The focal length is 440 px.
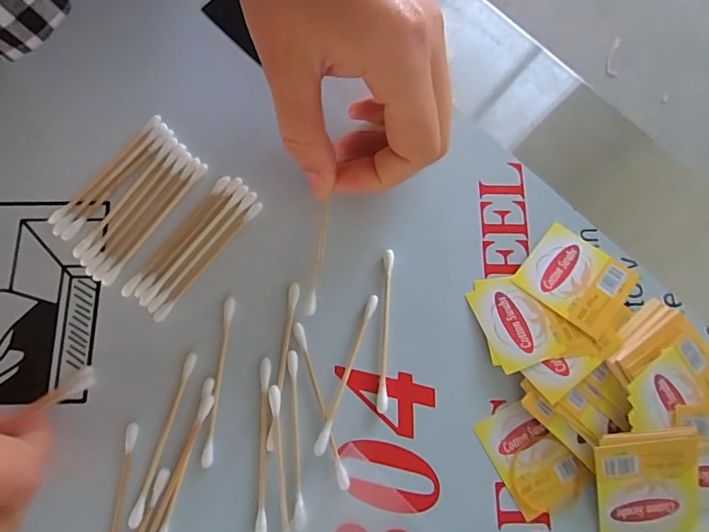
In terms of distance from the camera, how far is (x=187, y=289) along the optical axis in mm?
193

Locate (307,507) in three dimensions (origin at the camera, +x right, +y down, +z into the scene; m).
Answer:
(-0.020, 0.100, 0.180)

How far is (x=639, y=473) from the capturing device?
0.192m

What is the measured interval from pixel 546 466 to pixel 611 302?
0.251 feet

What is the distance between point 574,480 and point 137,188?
0.769ft

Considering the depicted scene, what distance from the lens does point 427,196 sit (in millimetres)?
218

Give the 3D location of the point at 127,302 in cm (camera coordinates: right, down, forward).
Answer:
(-10.3, 1.6, 18.9)

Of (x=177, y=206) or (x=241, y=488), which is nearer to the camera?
(x=241, y=488)

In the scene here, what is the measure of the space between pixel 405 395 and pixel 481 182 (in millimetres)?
109

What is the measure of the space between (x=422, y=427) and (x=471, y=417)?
0.022m

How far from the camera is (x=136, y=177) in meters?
0.201

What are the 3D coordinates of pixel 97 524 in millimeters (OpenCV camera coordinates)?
(-106, 106, 170)

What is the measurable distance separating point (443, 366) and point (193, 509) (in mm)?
121

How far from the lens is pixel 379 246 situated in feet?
0.680

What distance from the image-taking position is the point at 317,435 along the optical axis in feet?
0.613

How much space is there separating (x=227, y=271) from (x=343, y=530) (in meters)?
0.121

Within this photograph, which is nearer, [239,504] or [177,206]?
[239,504]

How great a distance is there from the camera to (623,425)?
0.640 ft

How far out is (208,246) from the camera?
0.199m

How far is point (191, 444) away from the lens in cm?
18.0
